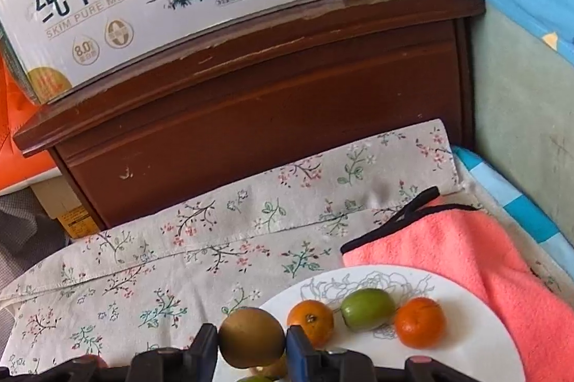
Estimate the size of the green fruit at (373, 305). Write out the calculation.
Actual size ≈ 3.4 cm
Edge pixels: (343, 319), (391, 298)
Apparent size = √((391 − 343)² + (319 − 298)²) = 52 px
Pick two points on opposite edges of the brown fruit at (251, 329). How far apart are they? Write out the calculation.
Actual size ≈ 2.2 cm
Edge pixels: (251, 308), (251, 367)
Apparent size = 367 − 308 = 59 px
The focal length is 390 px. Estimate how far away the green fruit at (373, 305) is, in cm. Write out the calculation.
Distance = focal length × actual size / apparent size = 390 × 3.4 / 52 = 25.5 cm
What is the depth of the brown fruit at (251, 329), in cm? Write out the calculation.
Distance = focal length × actual size / apparent size = 390 × 2.2 / 59 = 14.5 cm
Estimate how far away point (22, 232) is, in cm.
55.8
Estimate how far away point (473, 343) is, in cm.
20.0
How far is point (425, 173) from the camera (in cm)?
35.2
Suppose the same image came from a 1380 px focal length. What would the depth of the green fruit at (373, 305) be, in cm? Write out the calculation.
Distance = focal length × actual size / apparent size = 1380 × 3.4 / 52 = 90.2 cm
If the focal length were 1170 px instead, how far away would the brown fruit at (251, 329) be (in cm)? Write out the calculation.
Distance = focal length × actual size / apparent size = 1170 × 2.2 / 59 = 43.6 cm
